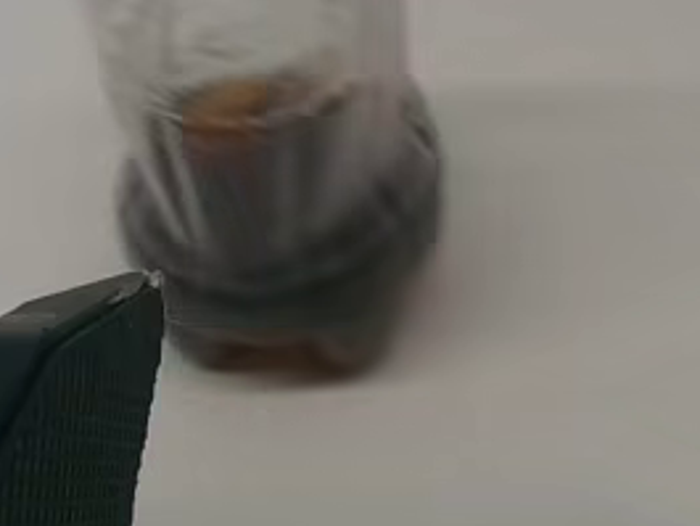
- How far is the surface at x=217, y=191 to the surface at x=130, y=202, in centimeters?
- 2.6 centimeters
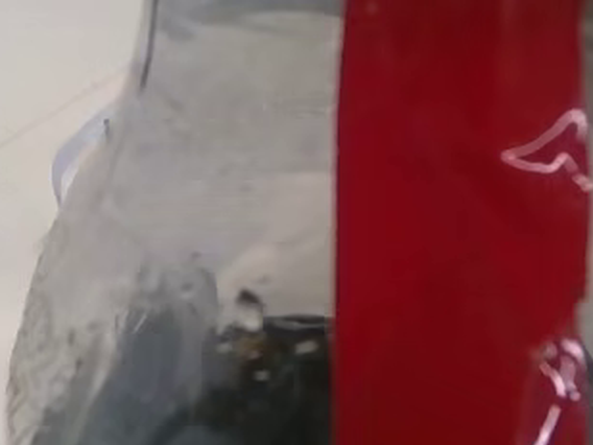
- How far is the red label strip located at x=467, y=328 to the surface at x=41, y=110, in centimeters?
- 35.6 centimeters
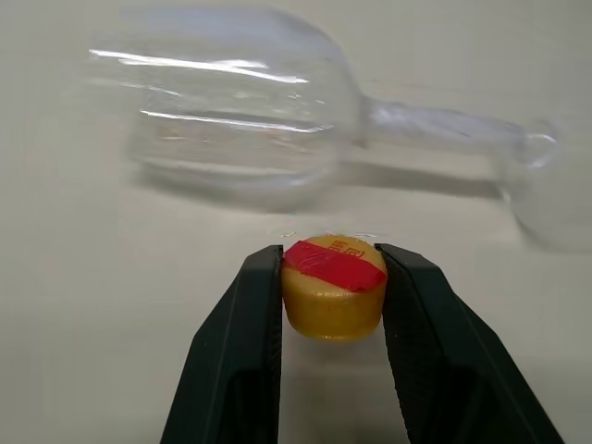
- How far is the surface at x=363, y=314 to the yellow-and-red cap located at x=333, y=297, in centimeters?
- 0.9 centimeters
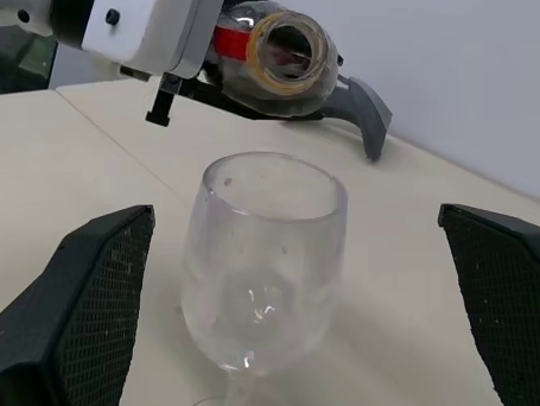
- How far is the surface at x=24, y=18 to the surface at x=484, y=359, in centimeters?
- 21.1 centimeters
